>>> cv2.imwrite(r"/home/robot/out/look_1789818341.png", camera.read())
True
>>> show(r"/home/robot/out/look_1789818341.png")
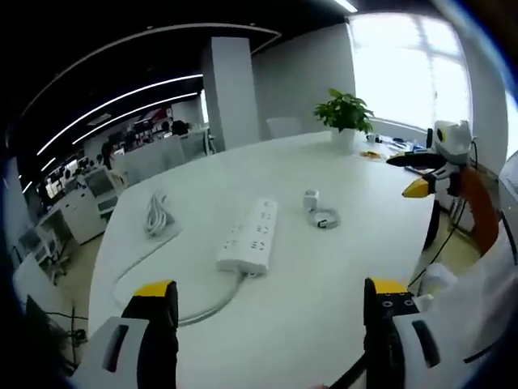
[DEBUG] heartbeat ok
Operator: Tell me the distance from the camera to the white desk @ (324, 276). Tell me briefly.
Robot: It's 25.4 centimetres away.
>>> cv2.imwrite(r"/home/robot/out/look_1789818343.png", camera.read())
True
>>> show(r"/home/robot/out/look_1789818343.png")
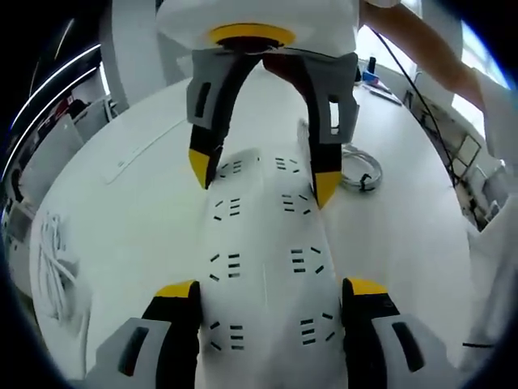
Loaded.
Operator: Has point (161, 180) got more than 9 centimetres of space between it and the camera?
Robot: Yes
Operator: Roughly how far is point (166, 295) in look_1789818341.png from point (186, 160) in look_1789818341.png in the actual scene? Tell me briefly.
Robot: Somewhere around 215.0 centimetres.
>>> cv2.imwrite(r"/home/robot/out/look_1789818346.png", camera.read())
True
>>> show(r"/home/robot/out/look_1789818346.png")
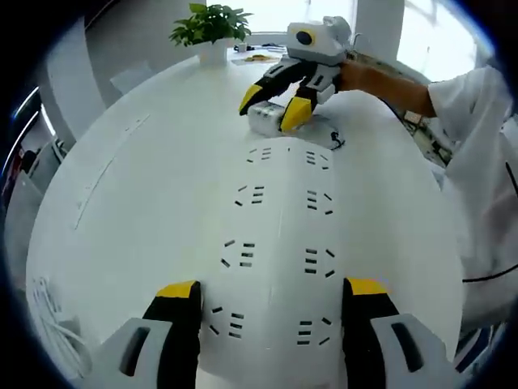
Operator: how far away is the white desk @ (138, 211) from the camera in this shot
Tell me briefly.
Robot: Roughly 15.9 centimetres.
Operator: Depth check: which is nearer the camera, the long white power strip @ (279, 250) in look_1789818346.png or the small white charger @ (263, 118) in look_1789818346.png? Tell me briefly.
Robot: The long white power strip, it seems.
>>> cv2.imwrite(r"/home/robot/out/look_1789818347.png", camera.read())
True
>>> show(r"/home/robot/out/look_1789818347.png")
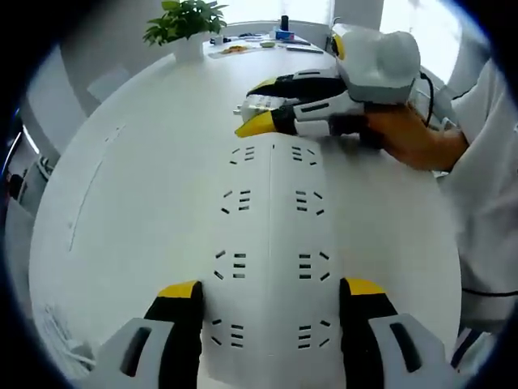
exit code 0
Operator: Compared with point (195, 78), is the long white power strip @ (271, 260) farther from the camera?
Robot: No
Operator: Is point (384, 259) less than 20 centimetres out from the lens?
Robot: Yes
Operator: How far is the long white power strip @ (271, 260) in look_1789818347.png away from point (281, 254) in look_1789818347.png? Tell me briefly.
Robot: I'd say 0.7 centimetres.
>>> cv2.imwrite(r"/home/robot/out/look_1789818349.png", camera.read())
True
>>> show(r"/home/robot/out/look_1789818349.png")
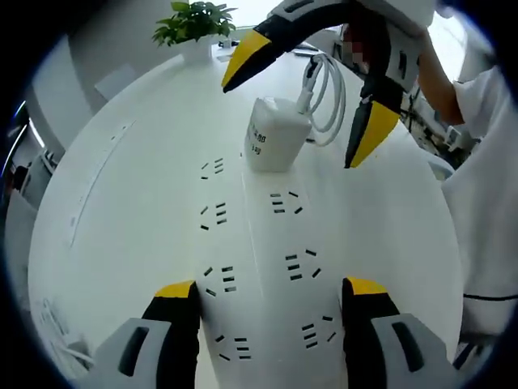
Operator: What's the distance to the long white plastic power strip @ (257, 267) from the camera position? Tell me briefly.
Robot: Estimated at 10.1 centimetres.
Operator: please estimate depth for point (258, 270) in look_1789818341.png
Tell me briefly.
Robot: The depth is 26.9 centimetres.
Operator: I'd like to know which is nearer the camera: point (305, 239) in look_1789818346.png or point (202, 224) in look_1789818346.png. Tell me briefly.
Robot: It's point (305, 239) in look_1789818346.png.
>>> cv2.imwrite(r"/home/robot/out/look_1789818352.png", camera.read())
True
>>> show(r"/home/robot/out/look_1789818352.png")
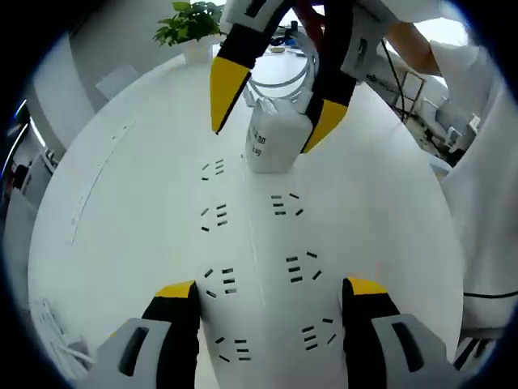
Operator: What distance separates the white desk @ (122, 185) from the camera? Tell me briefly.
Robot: The depth is 17.6 centimetres.
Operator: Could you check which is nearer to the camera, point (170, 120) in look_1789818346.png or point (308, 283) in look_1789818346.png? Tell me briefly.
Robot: I'd say point (308, 283) in look_1789818346.png.
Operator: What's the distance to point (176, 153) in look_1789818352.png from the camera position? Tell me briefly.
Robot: Depth: 19.7 centimetres.
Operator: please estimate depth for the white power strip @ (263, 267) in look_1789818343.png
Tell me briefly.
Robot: Close to 9.9 centimetres.
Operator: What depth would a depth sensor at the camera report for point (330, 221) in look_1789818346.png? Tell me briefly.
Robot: Approximately 12.4 centimetres.
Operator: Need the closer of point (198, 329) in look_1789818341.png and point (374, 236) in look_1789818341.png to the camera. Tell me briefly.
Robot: Looks like point (198, 329) in look_1789818341.png.
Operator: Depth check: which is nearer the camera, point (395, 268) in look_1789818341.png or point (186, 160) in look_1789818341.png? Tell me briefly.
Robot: Point (395, 268) in look_1789818341.png is nearer.
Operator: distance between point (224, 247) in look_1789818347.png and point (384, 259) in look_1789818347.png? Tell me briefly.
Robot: Looks like 13.9 centimetres.
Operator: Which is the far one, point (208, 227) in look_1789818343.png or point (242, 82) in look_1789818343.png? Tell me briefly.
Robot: Looks like point (208, 227) in look_1789818343.png.
